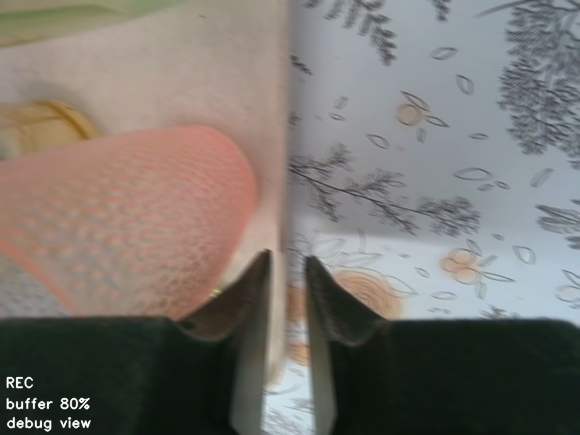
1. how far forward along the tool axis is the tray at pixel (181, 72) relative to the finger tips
~2.1 inches
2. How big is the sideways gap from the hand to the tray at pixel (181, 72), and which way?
1.7 inches to the left
